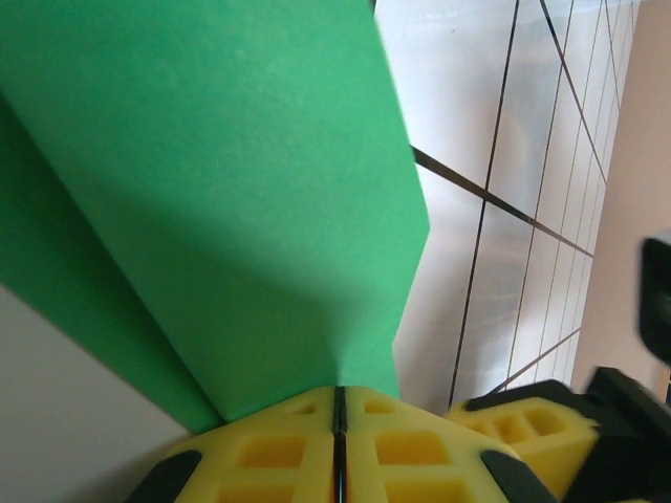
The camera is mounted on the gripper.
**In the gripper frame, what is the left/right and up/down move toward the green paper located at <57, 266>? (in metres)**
0.035m left and 0.048m up should do it.

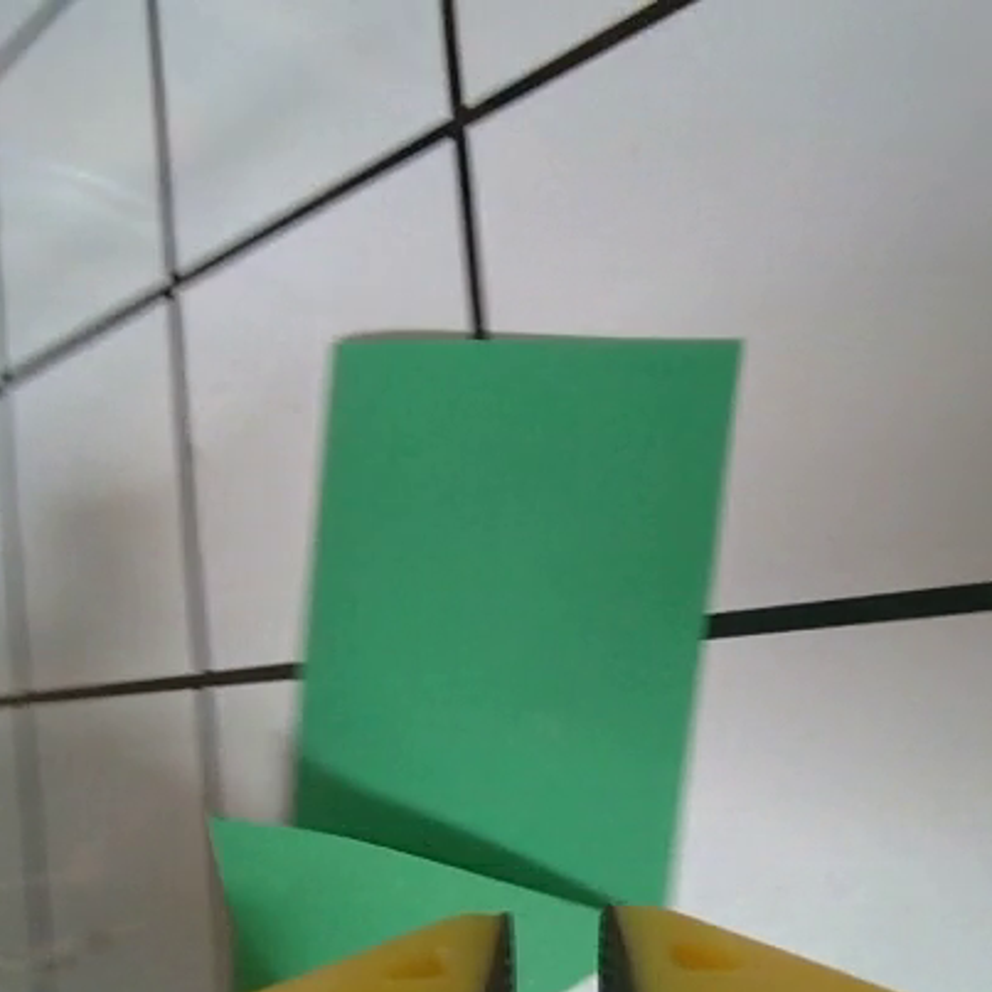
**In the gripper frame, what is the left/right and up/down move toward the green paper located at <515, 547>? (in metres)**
0.007m left and 0.002m up should do it.

